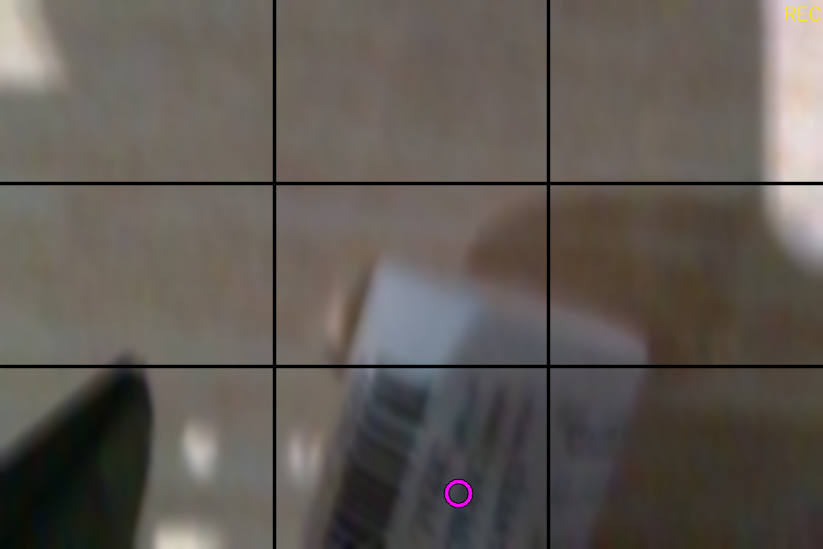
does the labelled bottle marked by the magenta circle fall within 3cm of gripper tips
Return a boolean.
true
